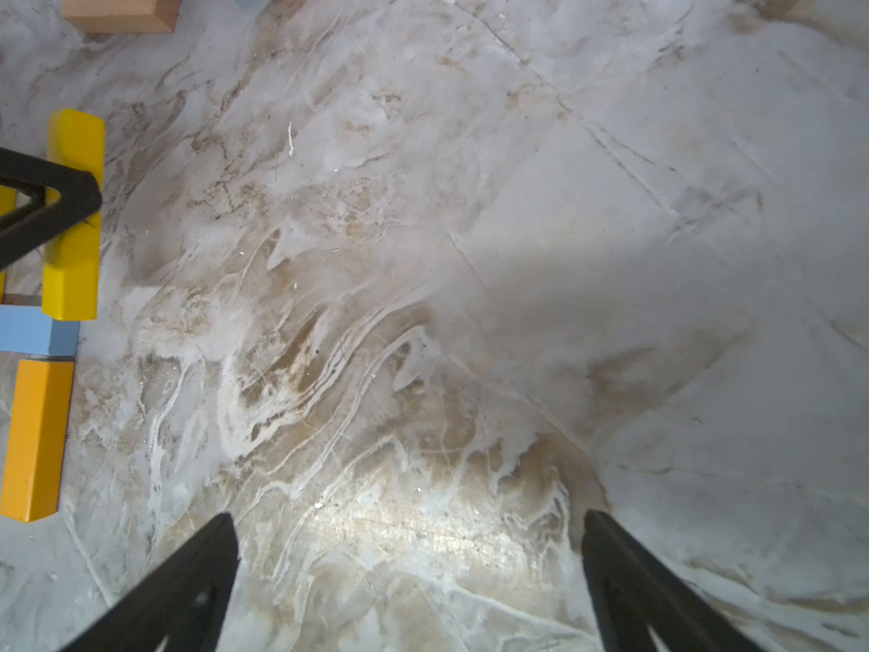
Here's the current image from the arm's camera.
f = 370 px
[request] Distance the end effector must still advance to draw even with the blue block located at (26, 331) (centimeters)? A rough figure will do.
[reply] approximately 14 centimeters
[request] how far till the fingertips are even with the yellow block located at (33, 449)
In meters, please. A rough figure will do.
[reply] approximately 0.10 meters
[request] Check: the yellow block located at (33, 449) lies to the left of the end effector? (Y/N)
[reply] Y
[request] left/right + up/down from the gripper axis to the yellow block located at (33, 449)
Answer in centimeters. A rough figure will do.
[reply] left 23 centimeters, then down 7 centimeters
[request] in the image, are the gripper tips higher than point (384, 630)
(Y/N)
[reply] Y
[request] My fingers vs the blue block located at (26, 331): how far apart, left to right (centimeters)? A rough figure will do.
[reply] left 25 centimeters
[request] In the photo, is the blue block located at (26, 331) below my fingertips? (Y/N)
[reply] N
